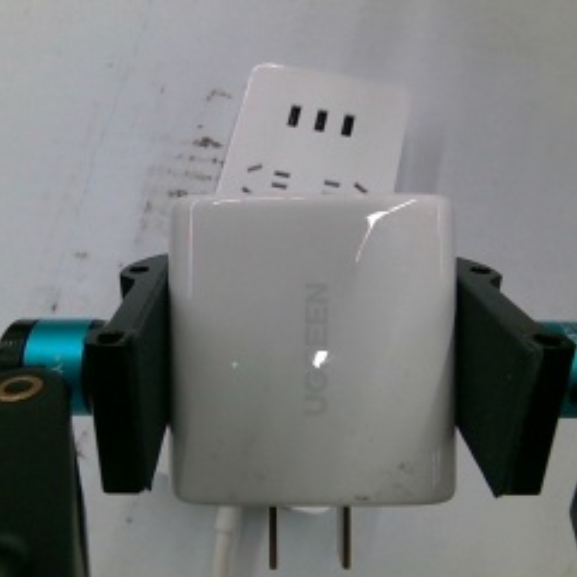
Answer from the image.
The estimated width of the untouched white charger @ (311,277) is 48 mm.
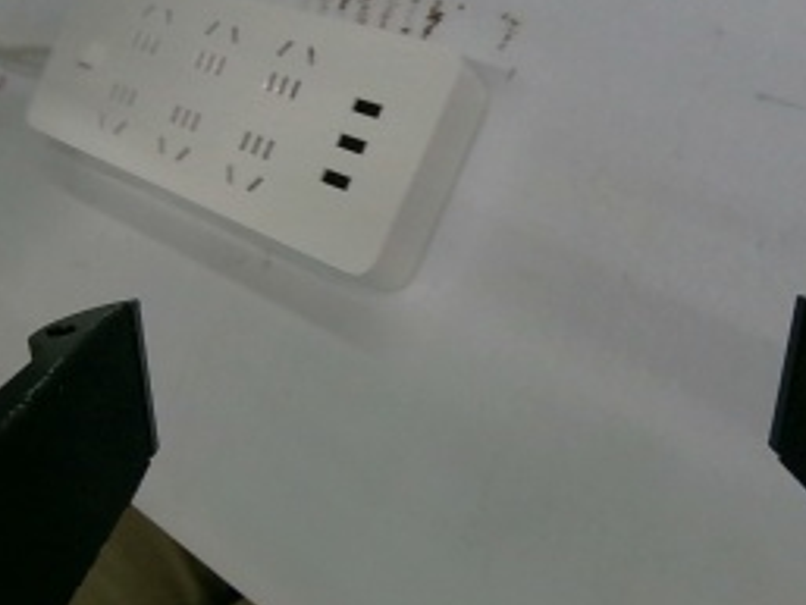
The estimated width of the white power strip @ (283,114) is 85 mm.
